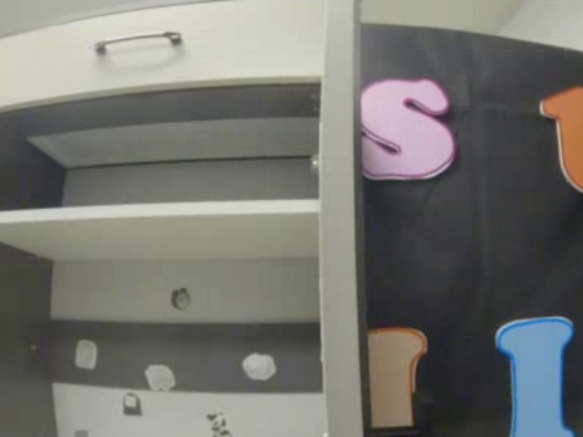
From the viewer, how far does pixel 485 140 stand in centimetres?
83.9

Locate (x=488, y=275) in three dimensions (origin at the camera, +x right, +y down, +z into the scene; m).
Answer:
(0.335, 0.108, 0.761)

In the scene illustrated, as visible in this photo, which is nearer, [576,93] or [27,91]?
[27,91]

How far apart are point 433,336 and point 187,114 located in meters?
0.543

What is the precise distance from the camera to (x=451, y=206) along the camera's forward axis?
80.7 cm

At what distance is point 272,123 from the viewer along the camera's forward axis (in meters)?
0.621

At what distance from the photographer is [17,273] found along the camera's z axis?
0.648 meters

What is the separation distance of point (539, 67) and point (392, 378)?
783mm

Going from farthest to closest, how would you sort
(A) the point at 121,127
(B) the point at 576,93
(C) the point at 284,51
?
(B) the point at 576,93 → (A) the point at 121,127 → (C) the point at 284,51

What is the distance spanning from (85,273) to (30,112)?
0.327m

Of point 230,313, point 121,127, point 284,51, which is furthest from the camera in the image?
point 230,313

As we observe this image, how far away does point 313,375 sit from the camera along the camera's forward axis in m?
0.696

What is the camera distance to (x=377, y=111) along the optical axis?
2.842 feet

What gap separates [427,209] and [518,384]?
387 millimetres

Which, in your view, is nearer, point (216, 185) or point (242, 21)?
point (242, 21)

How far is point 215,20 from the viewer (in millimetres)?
557

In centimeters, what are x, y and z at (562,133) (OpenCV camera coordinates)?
(52.5, -20.6, 82.5)

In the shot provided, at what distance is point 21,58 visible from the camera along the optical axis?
0.567 metres

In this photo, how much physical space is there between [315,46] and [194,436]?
65.6cm

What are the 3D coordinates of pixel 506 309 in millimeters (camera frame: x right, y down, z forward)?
(364, 176, 743)

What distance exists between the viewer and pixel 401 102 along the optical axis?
870 millimetres

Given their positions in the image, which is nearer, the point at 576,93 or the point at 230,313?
the point at 230,313

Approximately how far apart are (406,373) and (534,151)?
53.2 cm
